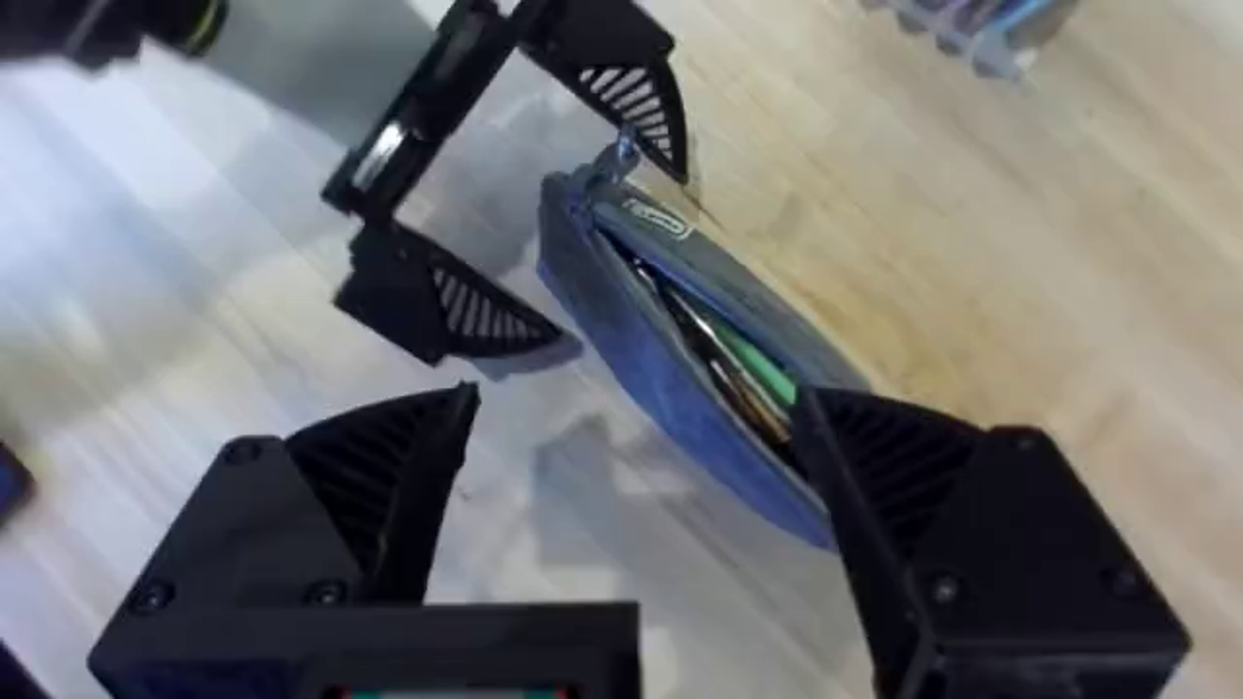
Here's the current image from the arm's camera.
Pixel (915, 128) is 0 millimetres above the tabletop.
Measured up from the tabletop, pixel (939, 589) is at 312 millimetres.
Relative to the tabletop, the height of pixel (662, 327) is 85 millimetres.
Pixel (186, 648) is 322 millimetres above the tabletop.
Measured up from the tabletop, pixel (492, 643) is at 324 millimetres.
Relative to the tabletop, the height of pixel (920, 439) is 282 millimetres.
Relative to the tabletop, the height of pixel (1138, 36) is 0 millimetres.
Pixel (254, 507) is 302 millimetres above the tabletop.
